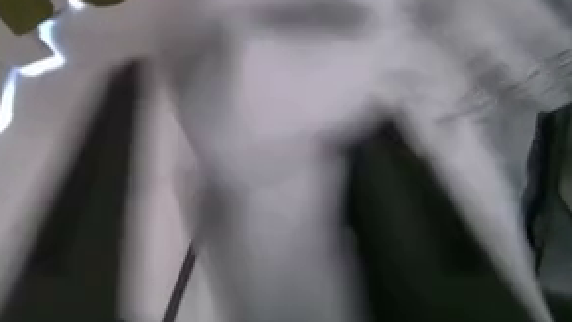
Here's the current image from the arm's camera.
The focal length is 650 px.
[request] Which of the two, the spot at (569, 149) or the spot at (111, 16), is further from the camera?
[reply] The spot at (111, 16).
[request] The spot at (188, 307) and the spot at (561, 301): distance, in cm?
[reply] 88.2 cm.
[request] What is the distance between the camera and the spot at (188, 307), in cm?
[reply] 116.1 cm.
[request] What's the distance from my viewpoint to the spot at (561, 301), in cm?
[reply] 35.9 cm.
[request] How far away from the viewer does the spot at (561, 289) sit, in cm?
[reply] 36.2 cm.
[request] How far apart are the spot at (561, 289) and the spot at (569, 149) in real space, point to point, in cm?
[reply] 7.4 cm.
